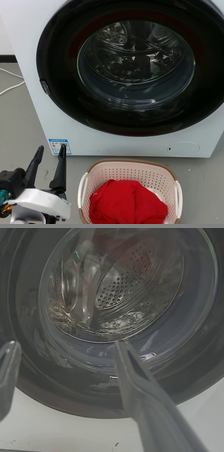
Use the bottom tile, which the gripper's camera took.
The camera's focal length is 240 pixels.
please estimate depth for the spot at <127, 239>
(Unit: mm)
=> Roughly 404 mm.
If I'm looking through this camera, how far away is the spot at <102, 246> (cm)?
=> Estimated at 41.1 cm.
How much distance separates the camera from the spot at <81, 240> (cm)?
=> Maybe 37.7 cm.
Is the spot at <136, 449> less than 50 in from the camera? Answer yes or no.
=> yes
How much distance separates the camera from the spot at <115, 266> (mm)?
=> 448 mm or so.
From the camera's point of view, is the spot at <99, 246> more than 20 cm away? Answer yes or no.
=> yes
